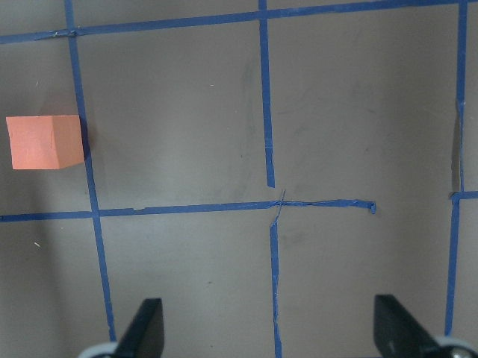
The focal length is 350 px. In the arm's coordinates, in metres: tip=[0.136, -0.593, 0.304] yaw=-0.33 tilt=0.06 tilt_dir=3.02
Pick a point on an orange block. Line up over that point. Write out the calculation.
Orange block: at (45, 142)
Going straight down, the gripper lands at: (264, 196)
Offset right in the image ≈ -0.252 m
Offset up in the image ≈ 0.080 m
Image right, in the arm's axes = (cos(yaw), sin(yaw)) = (cos(-0.33), sin(-0.33)) = (0.946, -0.324)
Image up, in the arm's axes = (-sin(yaw), cos(yaw)) = (0.324, 0.946)
Move = offset right × image right + offset up × image up = -0.252 × (0.946, -0.324) + 0.080 × (0.324, 0.946) = (-0.212, 0.157) m
Goal = tip + move = (0.136, -0.593) + (-0.212, 0.157) = (-0.076, -0.436) m
Distance to move = √((-0.212)² + 0.157²) = 0.264 m
Lined up to begin with (within 0.02 m)? 0.264 ≥ 0.02, so no
